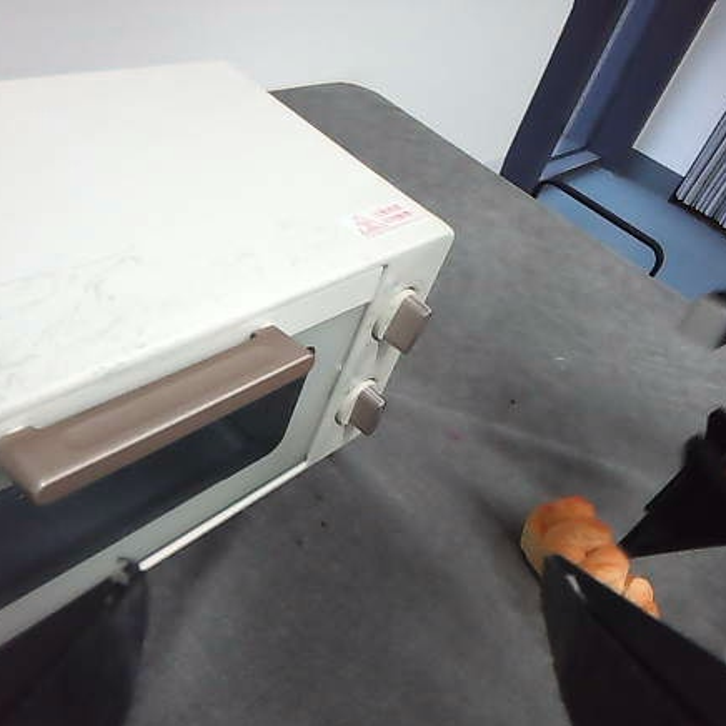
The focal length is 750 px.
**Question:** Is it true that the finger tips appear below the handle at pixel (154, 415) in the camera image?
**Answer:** Yes.

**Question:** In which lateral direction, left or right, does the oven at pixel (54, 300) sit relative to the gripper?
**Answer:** The answer is left.

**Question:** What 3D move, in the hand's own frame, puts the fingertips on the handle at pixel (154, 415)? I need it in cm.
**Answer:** It's 7.4cm left, 3.4cm down and 16.0cm forward.

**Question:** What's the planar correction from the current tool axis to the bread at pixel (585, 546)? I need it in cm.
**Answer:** You'd move 15.6cm right and 19.4cm down.

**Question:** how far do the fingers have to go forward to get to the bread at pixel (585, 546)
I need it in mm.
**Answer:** Approximately 329mm.

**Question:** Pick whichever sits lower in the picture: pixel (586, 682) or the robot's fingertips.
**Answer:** Pixel (586, 682) is lower in the picture.

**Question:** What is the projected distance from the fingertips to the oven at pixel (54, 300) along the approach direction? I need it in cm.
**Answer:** It's 18.6cm.

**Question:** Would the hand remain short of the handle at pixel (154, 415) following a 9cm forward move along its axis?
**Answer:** yes

